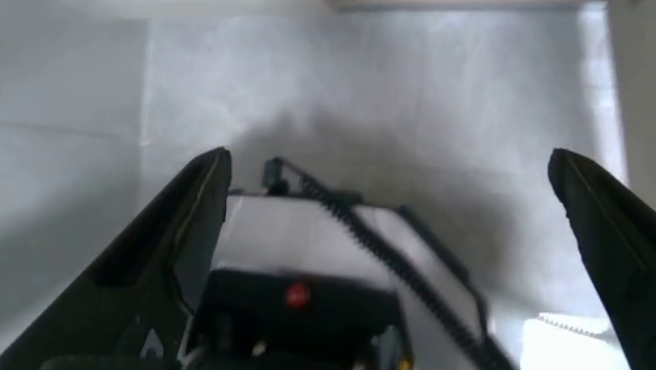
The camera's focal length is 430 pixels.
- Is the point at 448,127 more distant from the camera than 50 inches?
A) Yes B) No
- B) No
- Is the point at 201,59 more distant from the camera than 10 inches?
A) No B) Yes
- B) Yes
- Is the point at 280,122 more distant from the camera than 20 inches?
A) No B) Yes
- B) Yes
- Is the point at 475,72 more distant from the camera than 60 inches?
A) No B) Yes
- A) No
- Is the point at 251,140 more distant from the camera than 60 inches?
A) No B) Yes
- A) No
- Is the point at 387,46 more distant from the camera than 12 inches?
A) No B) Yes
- B) Yes
